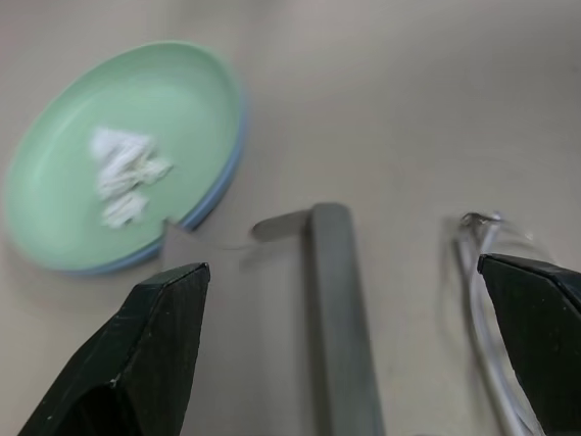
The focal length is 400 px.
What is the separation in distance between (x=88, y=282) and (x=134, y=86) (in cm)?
16.2

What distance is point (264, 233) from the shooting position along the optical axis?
23.3 cm

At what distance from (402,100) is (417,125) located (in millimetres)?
22

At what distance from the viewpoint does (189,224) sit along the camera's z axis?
9.72 inches

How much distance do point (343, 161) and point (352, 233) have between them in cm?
5.4

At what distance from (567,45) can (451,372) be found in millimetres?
201

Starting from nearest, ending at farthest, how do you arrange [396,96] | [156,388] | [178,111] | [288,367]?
[156,388] < [288,367] < [396,96] < [178,111]

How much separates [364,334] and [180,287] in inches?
4.95

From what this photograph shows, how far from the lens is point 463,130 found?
229 mm

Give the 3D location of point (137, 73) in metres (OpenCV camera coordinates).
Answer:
(-0.125, -0.119, 0.333)

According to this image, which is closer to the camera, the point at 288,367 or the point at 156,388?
the point at 156,388

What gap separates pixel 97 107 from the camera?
333 millimetres

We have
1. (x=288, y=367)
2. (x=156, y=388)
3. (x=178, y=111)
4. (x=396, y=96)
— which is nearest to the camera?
(x=156, y=388)

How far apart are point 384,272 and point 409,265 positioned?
0.044 ft

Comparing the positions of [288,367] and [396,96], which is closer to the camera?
[288,367]

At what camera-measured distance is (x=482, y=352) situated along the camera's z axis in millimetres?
179

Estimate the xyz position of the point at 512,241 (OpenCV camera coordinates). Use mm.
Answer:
(110, 12, 195)

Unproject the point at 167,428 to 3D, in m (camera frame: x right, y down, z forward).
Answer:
(-0.022, 0.038, 0.072)

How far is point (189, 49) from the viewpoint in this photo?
1.044ft

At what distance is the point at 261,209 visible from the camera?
245 mm

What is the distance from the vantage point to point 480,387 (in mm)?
174

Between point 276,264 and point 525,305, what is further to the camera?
point 276,264

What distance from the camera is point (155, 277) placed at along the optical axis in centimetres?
8.9
